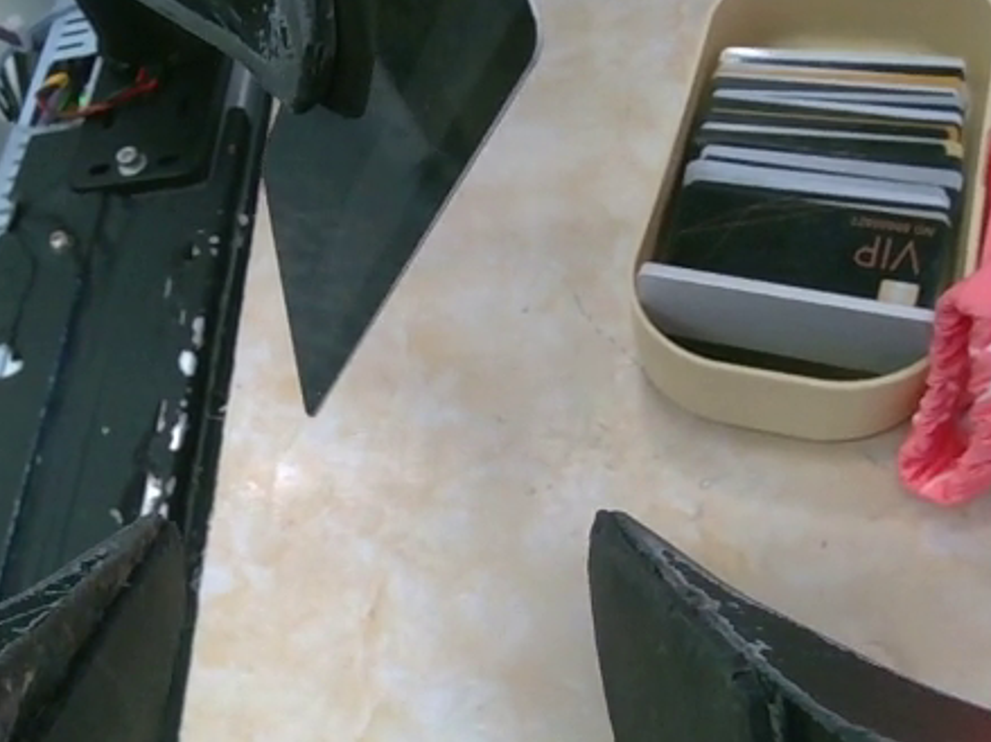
- gripper to the card holder at (813, 10): go left or go right?
- Confirmed: right.
- How far ahead, along the approach direction, is the card holder at (813, 10) from the gripper fingers?
- 28.5 cm along the approach axis.
